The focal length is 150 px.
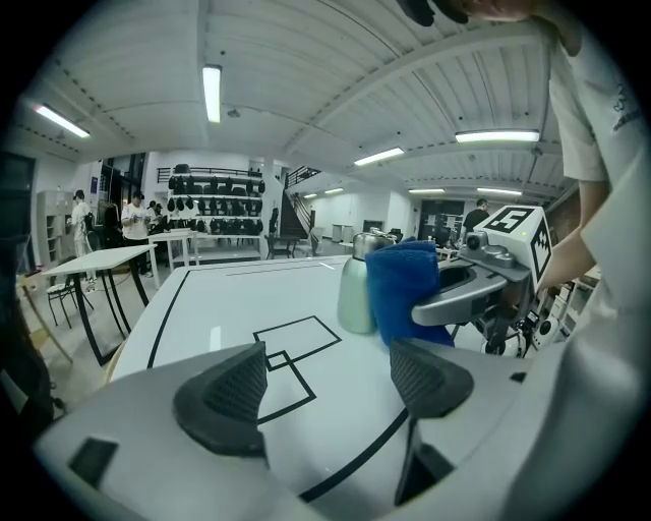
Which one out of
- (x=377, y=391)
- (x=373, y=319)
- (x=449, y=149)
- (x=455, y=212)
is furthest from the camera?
(x=455, y=212)

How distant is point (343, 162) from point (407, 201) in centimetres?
258.0

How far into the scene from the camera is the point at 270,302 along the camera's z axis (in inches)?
10.43

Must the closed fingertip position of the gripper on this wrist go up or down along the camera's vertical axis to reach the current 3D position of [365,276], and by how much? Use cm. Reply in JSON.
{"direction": "up", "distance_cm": 3.9}

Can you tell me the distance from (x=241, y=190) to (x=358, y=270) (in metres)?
3.544

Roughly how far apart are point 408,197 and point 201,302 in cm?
591.1

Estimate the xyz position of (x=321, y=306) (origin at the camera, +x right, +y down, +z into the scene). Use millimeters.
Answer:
(-11, 78, 274)

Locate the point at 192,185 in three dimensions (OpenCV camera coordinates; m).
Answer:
(-2.580, -1.504, 2.165)

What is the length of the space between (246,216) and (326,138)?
7.846 ft

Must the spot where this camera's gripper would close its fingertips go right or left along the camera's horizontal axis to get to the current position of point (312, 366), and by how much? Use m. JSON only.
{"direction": "left", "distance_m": 0.024}

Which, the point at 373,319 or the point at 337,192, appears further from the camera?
the point at 337,192

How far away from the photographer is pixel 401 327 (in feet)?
0.458

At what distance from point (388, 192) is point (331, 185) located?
2163 mm

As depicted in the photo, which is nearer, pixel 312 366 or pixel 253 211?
pixel 312 366

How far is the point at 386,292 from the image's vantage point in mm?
136

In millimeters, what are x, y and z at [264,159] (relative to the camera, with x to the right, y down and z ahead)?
(-1551, -2591, 3181)

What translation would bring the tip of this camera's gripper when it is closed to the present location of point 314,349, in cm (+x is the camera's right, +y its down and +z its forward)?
(-2.4, 5.0, 6.1)

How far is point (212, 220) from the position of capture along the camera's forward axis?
2.555m

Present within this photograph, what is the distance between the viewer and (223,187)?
252.9cm

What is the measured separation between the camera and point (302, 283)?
0.376m

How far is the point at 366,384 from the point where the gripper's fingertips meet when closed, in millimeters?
77

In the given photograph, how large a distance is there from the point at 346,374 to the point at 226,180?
11.762 feet

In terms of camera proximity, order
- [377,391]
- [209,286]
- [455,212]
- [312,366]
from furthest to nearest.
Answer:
[455,212] → [209,286] → [312,366] → [377,391]

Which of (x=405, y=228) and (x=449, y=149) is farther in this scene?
(x=405, y=228)

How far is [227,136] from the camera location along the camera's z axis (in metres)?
2.466

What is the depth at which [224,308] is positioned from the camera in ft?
0.737

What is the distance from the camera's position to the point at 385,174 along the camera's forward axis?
425.3cm
